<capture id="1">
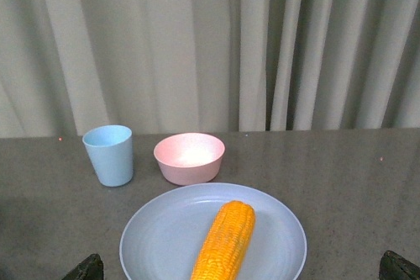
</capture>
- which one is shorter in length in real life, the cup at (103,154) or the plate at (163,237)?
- the cup
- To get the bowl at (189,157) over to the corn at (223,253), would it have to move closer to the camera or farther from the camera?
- closer
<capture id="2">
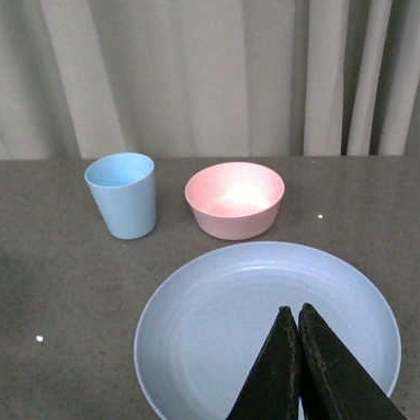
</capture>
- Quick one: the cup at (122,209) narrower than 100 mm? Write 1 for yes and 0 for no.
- 1
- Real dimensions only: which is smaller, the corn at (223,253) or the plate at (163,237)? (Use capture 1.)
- the corn
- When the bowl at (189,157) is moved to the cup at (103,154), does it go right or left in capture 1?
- left
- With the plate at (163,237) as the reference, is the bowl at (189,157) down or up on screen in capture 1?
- up
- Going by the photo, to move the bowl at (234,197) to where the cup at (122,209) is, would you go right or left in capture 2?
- left
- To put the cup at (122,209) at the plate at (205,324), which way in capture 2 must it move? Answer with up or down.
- down
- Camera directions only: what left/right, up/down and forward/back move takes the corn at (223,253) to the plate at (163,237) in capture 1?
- left 75 mm / up 5 mm / forward 81 mm
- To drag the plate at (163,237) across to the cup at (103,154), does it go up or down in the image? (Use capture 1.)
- up
